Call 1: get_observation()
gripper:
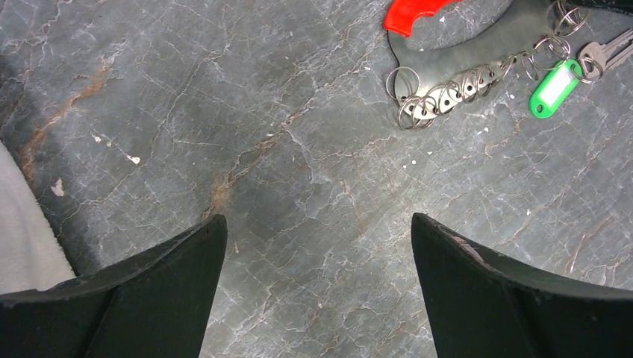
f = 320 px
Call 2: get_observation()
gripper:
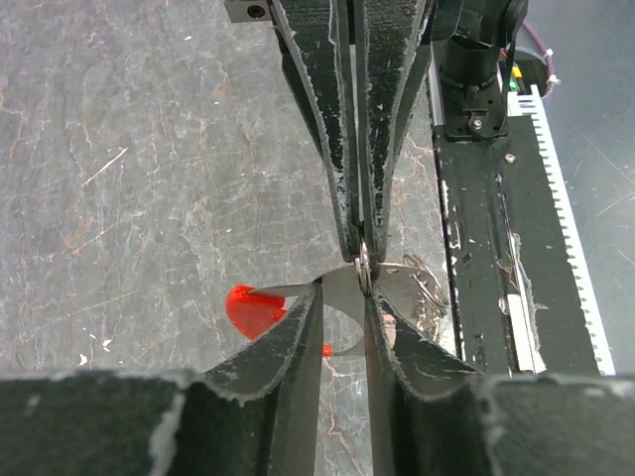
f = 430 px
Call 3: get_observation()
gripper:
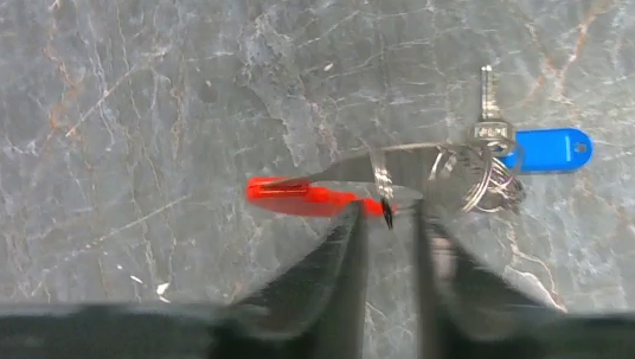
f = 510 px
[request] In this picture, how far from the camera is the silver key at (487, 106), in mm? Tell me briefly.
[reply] Somewhere near 268 mm.
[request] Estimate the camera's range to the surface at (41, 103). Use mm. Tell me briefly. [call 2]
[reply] The surface at (41, 103) sits about 597 mm away.
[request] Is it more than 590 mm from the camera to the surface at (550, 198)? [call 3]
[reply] no
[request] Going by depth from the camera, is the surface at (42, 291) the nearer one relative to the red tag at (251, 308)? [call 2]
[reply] no
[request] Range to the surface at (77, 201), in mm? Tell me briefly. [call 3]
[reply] Estimated at 335 mm.
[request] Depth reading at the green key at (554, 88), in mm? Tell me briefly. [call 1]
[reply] Looks like 237 mm.
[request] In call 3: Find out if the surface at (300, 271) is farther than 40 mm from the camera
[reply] yes
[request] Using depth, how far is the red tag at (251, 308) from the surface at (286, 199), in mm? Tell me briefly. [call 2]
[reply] Best guess: 316 mm.
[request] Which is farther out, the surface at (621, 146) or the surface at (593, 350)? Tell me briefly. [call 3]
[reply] The surface at (621, 146) sits farther back.
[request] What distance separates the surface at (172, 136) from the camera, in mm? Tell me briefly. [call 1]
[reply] Around 203 mm.
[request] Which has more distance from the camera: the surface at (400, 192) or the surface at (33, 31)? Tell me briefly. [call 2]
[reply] The surface at (33, 31) is deeper.
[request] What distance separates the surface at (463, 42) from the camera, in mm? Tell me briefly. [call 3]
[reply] Depth: 278 mm.
